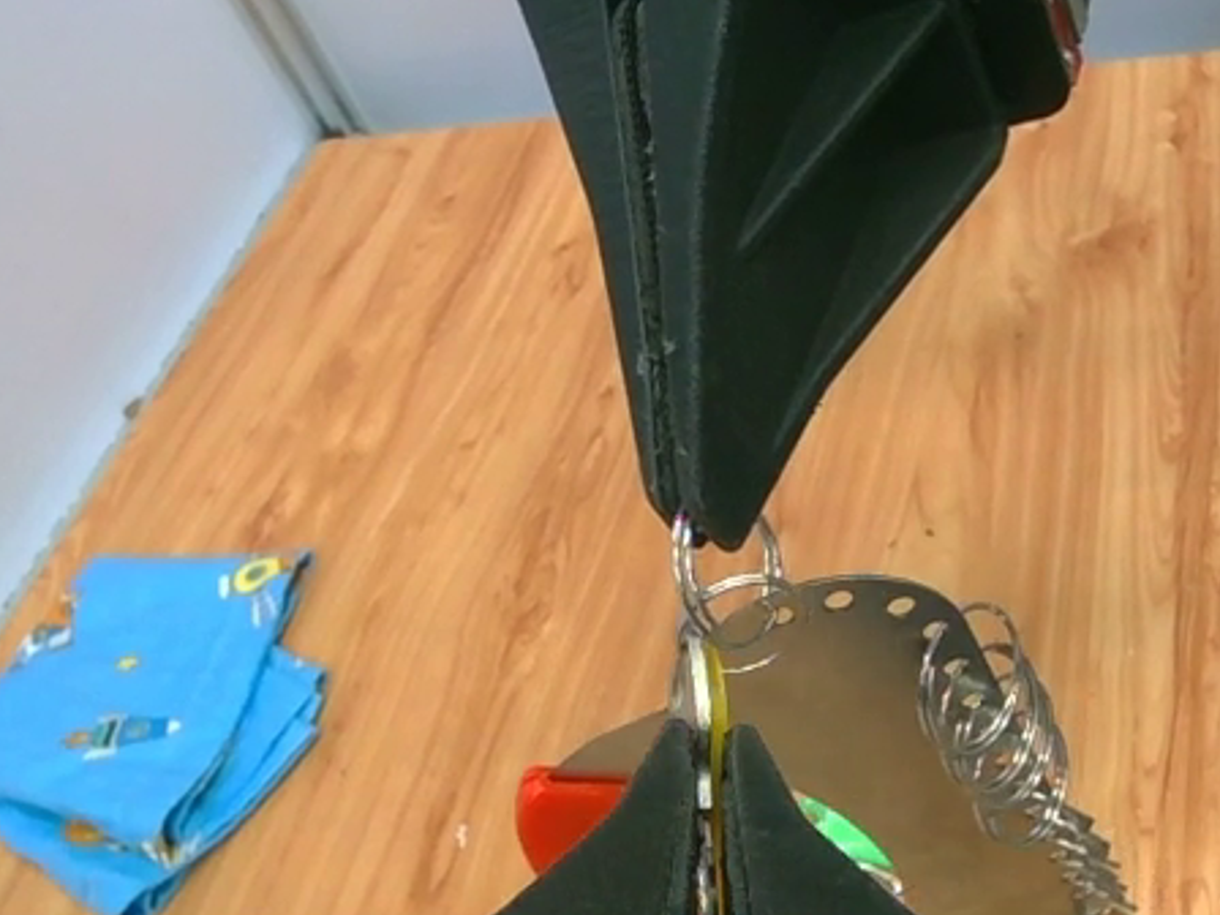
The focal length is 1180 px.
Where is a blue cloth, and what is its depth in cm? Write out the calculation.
Location: (132, 736)
Opposite edges: (25, 856), (283, 557)
Size in pixels = sqrt((283 - 25)**2 + (856 - 557)**2) = 395 px
Actual size ~ 18.9 cm
Depth = focal length * actual size / size in pixels = 1180 * 18.9 / 395 = 56.5 cm
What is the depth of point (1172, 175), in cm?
62.0
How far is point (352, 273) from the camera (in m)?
0.788
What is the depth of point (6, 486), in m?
0.713
